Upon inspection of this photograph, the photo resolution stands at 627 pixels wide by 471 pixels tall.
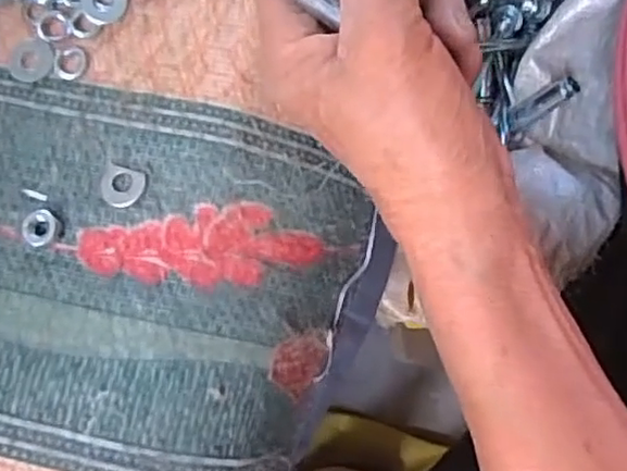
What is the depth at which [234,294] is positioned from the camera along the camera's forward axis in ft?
0.841

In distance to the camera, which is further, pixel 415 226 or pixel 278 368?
pixel 278 368

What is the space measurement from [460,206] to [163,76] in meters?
0.127

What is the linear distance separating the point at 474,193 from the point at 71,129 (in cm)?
15.6

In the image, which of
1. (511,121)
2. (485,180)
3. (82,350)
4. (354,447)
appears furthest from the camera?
(354,447)

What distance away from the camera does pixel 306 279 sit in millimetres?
276

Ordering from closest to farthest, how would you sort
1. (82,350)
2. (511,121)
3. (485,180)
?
(485,180), (82,350), (511,121)

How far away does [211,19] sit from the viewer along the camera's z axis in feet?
0.866

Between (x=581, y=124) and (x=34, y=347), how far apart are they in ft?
1.093

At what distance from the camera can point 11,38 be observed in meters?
0.269

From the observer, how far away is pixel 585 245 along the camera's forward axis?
37.5 cm

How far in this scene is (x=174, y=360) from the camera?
0.249 metres

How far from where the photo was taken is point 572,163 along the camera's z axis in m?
0.412

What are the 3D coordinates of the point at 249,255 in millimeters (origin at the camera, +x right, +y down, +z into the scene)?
(-24, 7, 259)

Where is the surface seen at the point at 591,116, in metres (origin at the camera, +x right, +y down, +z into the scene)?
(0.169, -0.072, 0.420)

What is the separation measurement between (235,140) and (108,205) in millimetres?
54

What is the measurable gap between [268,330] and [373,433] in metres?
0.491

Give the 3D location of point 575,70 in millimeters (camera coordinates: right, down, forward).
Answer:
(160, -101, 419)

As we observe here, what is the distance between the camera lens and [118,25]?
270 millimetres

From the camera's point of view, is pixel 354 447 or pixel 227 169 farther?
pixel 354 447

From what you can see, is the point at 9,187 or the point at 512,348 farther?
the point at 9,187

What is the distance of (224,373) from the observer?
0.832ft

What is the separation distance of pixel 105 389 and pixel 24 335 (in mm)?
37
